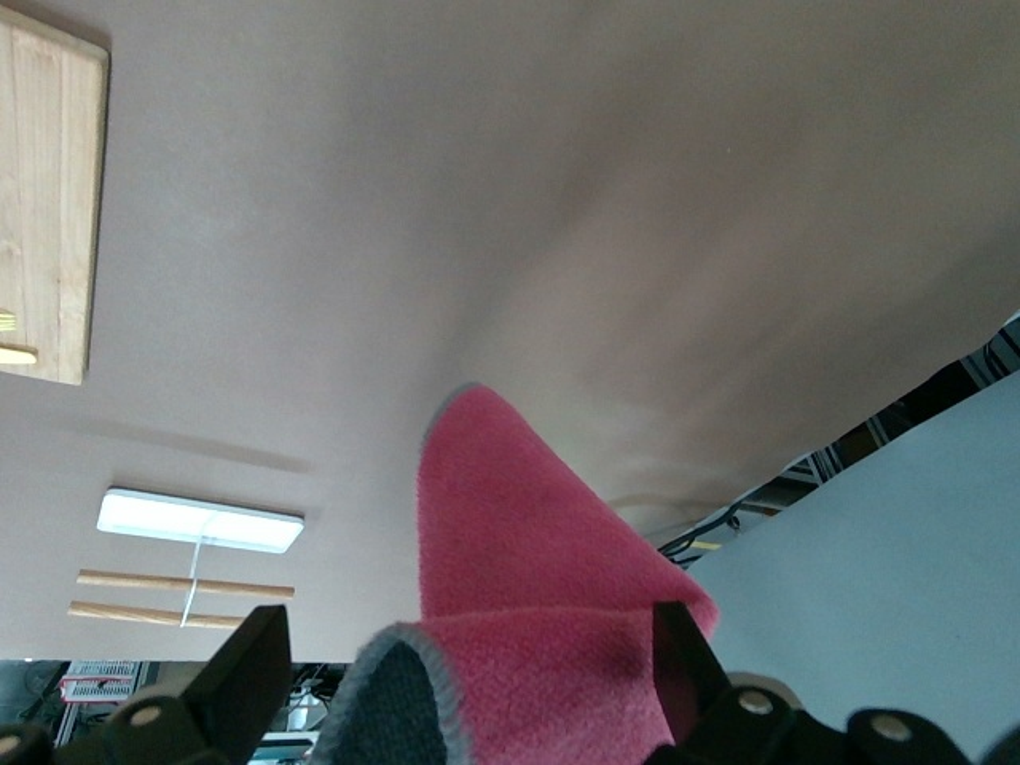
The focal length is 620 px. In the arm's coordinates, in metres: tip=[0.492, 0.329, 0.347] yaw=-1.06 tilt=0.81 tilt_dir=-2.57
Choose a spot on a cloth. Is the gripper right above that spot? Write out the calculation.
Cloth: at (526, 552)
Spot straight below the gripper: (448, 35)
Offset right in the picture ≈ 0.017 m
Offset up in the picture ≈ -0.023 m
Picture right, in the arm's axes = (cos(yaw), sin(yaw)) = (cos(-1.06), sin(-1.06)) = (0.489, -0.872)
Picture up, in the arm's axes = (-sin(yaw), cos(yaw)) = (0.872, 0.489)
Move = offset right × picture right + offset up × picture up = 0.017 × (0.489, -0.872) + (-0.023) × (0.872, 0.489) = (-0.012, -0.026) m
Goal = tip + move = (0.492, 0.329) + (-0.012, -0.026) = (0.480, 0.303) m
Length of the move = √((-0.012)² + (-0.026)²) = 0.029 m
Lined up (within 0.02 m)? 0.029 ≥ 0.02, so no
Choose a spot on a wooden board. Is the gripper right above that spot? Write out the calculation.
Wooden board: at (40, 193)
Spot straight below the gripper: (448, 35)
Offset right in the picture ≈ -0.281 m
Offset up in the picture ≈ -0.081 m
Picture right, in the arm's axes = (cos(yaw), sin(yaw)) = (cos(-1.06), sin(-1.06)) = (0.489, -0.872)
Picture up, in the arm's axes = (-sin(yaw), cos(yaw)) = (0.872, 0.489)
Move = offset right × picture right + offset up × picture up = -0.281 × (0.489, -0.872) + (-0.081) × (0.872, 0.489) = (-0.208, 0.205) m
Goal = tip + move = (0.492, 0.329) + (-0.208, 0.205) = (0.284, 0.534) m
Length of the move = √((-0.208)² + 0.205²) = 0.292 m
Lined up (within 0.02 m)? 0.292 ≥ 0.02, so no
